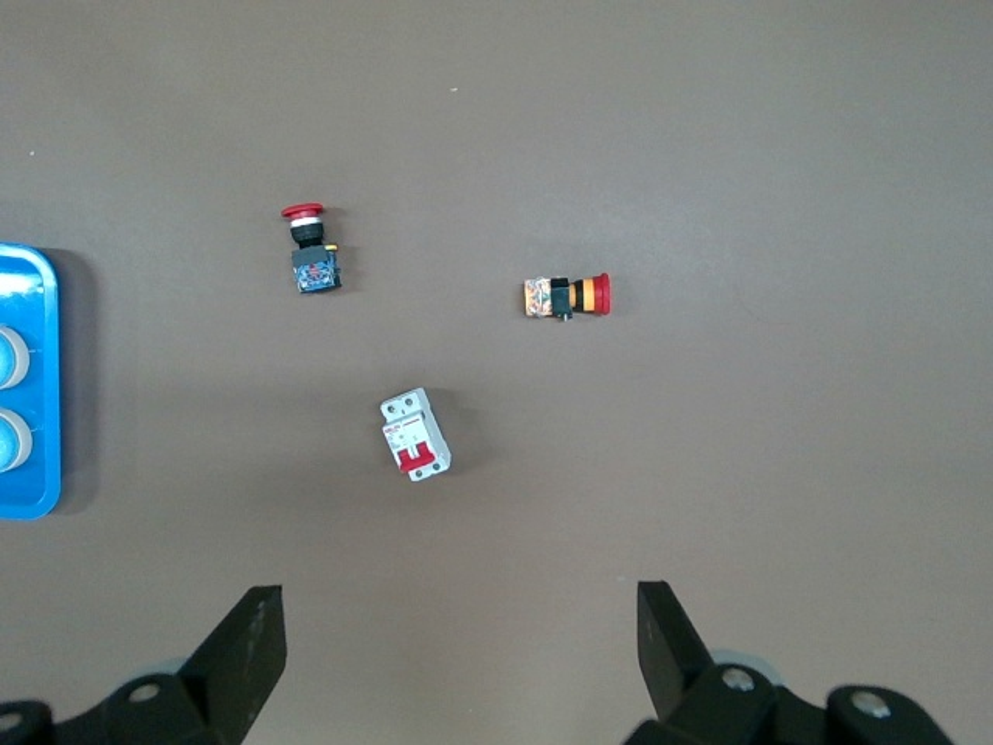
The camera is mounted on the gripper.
Q1. How long is the white circuit breaker please? Measure in centimeters.
A1. approximately 7.6 cm

